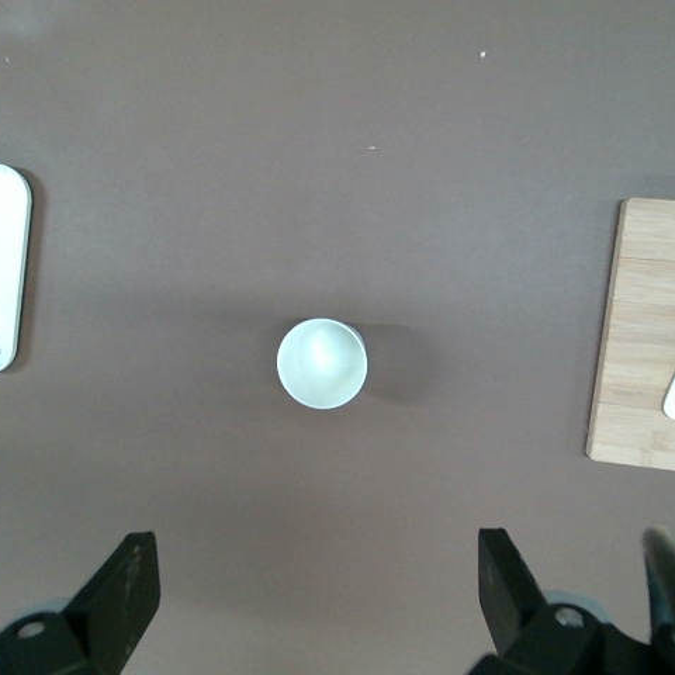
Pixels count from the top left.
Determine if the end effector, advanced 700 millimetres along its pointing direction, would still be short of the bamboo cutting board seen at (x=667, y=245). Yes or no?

No.

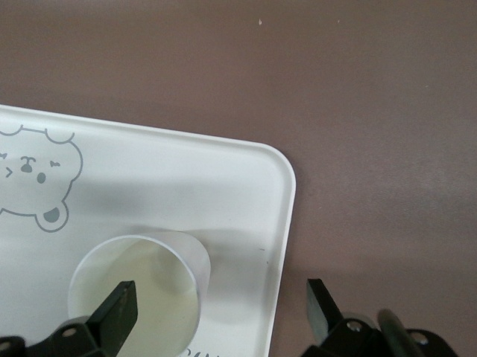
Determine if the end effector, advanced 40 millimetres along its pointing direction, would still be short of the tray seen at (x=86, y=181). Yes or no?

Yes.

